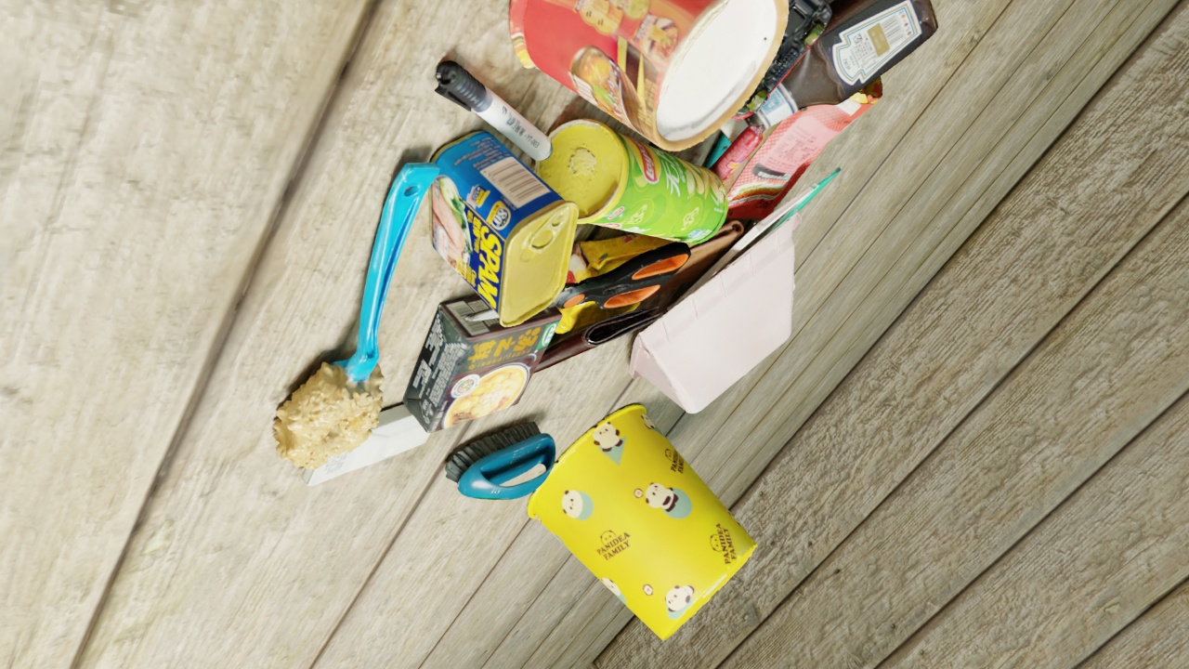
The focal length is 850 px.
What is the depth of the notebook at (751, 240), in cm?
96.6
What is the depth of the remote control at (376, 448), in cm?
70.4
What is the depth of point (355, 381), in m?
0.547
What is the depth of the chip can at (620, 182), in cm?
67.7
